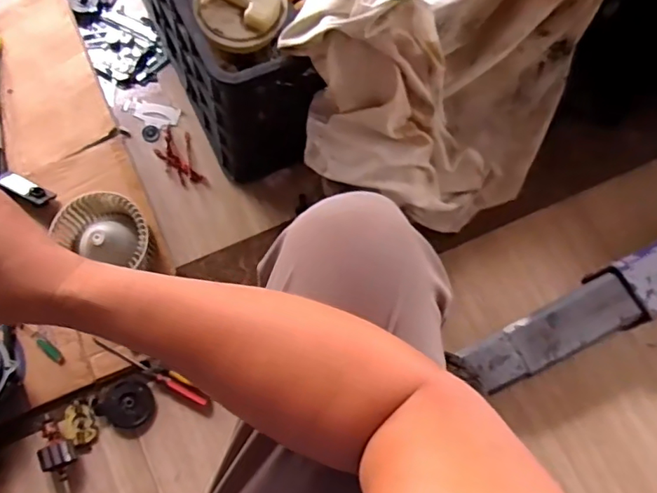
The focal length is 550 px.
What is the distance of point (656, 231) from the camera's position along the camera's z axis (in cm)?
99.0

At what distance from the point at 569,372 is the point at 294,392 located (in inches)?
26.83

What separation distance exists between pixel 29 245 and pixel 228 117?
1.609ft

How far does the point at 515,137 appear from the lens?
983 millimetres

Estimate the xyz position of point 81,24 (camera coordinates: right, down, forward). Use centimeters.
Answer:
(-46.2, -41.2, 99.2)

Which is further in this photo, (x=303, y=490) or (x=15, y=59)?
(x=15, y=59)

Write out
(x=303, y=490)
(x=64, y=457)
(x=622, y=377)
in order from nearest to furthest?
1. (x=303, y=490)
2. (x=64, y=457)
3. (x=622, y=377)

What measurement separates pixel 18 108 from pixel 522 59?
83.5cm

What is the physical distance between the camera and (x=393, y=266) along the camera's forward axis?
0.383 meters

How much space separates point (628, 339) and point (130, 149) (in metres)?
0.853

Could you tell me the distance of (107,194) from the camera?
0.782 meters

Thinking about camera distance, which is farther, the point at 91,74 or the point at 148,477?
the point at 91,74

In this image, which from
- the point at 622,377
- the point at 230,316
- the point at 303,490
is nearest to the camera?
the point at 230,316

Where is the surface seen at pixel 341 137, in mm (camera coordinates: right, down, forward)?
(12, -140, 726)

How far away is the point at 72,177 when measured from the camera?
0.854m

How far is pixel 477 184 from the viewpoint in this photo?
3.015 feet

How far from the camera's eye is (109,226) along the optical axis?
76.8 centimetres

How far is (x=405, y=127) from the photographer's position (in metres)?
0.719

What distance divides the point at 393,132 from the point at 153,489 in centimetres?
57.9

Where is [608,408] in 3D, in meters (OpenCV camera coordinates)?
(0.416, 0.247, 0.874)

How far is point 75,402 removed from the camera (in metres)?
0.735

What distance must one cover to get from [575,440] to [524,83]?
1.845ft

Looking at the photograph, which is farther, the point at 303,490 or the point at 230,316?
the point at 303,490
